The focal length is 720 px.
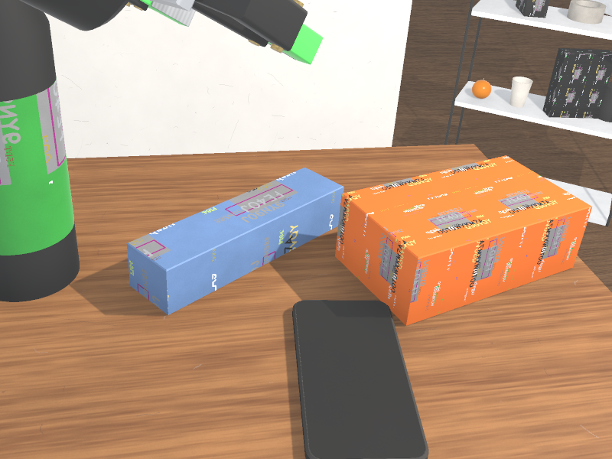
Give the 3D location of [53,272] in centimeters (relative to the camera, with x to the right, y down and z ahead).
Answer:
(-17.9, 3.1, 50.9)

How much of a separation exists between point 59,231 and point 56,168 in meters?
0.047

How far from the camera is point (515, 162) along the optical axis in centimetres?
61.4

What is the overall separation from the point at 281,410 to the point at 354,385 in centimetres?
4.8

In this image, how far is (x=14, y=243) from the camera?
481mm

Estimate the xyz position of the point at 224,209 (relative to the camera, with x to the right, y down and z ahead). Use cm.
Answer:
(-6.3, -1.5, 55.5)

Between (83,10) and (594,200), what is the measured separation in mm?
2559

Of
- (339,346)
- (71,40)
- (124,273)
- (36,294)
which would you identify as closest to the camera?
(339,346)

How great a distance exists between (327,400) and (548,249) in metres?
0.231

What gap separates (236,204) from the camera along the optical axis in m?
0.563

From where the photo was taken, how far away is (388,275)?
0.516m

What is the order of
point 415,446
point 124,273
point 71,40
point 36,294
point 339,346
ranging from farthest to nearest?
point 71,40, point 124,273, point 36,294, point 339,346, point 415,446

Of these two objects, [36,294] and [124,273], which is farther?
[124,273]

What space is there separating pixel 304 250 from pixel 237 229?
7.4cm

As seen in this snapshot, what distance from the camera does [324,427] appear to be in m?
0.416

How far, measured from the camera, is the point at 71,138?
3.182ft

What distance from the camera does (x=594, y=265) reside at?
223.4 cm

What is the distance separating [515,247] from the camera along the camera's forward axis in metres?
0.532

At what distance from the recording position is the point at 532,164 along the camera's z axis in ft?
9.230

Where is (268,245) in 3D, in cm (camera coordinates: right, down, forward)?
(-2.9, 1.3, 55.6)

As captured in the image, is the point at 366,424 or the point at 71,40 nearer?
the point at 366,424

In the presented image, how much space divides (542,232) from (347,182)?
8.23 inches

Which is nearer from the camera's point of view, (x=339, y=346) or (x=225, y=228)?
(x=339, y=346)
